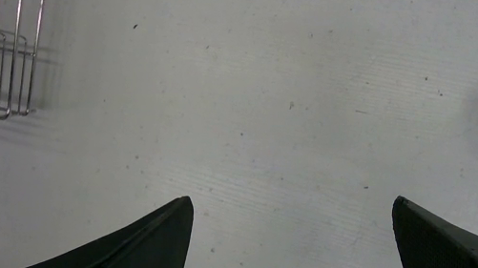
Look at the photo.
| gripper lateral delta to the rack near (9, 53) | 32.1 centimeters left |
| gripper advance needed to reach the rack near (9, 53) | 26.7 centimeters |
